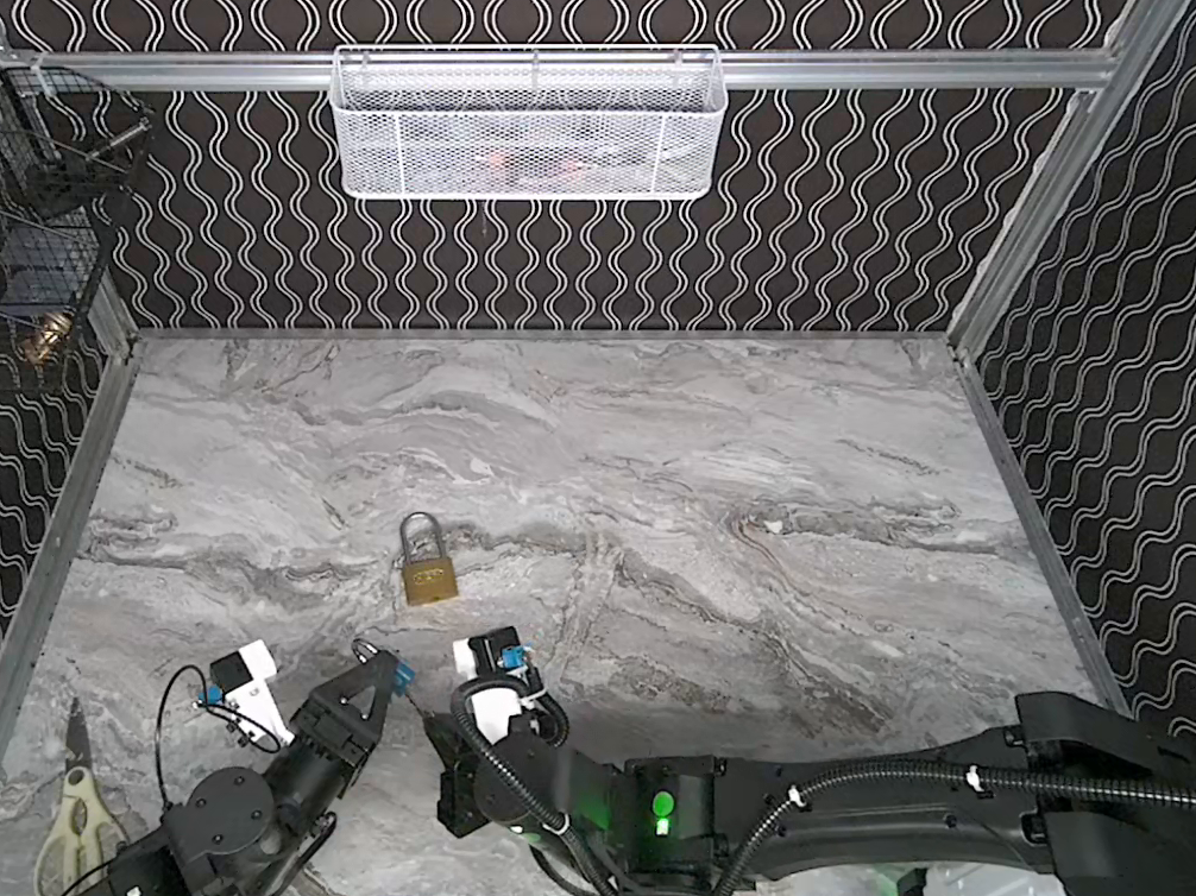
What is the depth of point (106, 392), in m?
1.236
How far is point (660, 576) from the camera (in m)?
0.997
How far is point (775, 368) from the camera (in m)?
1.199
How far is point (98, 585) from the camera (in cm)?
99.0
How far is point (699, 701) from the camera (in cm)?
91.4
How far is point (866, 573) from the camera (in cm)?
100.0
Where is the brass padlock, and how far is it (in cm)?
(425, 578), 98.2 cm
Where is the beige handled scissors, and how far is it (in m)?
(86, 834), 0.823 m
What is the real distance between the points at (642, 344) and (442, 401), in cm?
28.9
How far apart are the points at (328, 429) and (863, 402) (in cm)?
69.8
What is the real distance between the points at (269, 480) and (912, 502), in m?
0.776
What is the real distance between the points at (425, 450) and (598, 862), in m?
0.626
